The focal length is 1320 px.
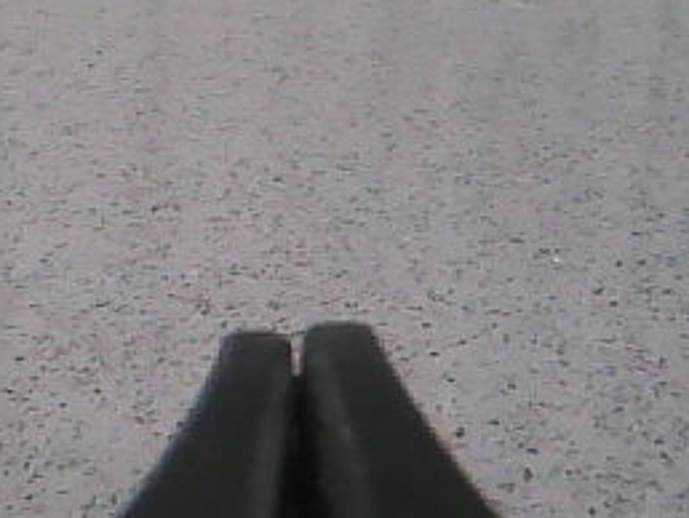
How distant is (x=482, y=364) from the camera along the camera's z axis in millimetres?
344

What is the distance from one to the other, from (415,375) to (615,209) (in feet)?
0.37

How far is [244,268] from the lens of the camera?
15.16 inches

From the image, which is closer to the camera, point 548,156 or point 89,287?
point 89,287

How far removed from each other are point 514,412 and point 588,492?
31mm

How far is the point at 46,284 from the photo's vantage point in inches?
14.79

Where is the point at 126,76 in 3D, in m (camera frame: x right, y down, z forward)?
(-0.087, -0.073, 0.520)

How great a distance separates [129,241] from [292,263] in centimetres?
5.1

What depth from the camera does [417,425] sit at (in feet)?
0.33

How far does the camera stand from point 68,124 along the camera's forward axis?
0.48 meters

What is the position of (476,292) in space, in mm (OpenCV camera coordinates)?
(37, 9, 375)

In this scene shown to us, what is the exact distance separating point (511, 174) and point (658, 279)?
7.7 centimetres

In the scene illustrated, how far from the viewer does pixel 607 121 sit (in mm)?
484

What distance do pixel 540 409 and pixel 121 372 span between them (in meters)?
0.10

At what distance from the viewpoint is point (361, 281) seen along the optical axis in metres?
0.38

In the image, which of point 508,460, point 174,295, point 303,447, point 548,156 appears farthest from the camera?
point 548,156

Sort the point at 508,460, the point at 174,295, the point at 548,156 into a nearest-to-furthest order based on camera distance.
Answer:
1. the point at 508,460
2. the point at 174,295
3. the point at 548,156

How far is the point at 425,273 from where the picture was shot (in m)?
0.38

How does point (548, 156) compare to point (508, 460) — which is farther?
point (548, 156)

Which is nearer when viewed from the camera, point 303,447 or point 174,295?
point 303,447

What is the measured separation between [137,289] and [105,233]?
0.04 m

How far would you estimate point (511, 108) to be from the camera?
494 mm

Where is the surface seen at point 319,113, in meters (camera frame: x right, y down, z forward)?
(-0.009, -0.054, 0.487)
